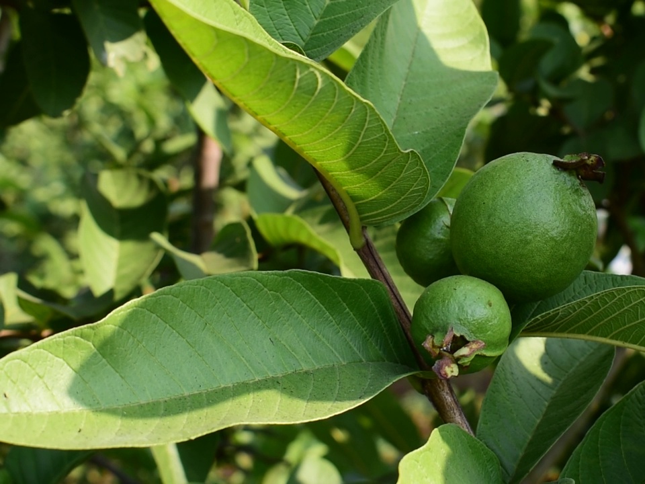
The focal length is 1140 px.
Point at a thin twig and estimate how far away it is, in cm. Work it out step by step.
Pixel: (404, 318)
Edge pixels: (316, 171), (469, 432)
Size in pixels = √((469 − 316)² + (432 − 171)²) = 303 px
Actual size ≈ 10.7 cm
Depth = focal length × actual size ÷ size in pixels = 1140 × 10.7 ÷ 303 = 40.3 cm
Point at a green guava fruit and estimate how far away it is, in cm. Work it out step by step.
Pixel: (527, 225)
Edge pixels: (475, 276), (593, 156)
Size in pixels = √((593 − 475)² + (276 − 156)²) = 168 px
Actual size ≈ 5.7 cm
Depth = focal length × actual size ÷ size in pixels = 1140 × 5.7 ÷ 168 = 38.7 cm
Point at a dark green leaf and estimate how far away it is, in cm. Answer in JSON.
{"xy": [639, 431], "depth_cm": 42.7}
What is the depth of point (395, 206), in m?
0.400
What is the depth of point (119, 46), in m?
0.580
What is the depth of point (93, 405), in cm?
34.4
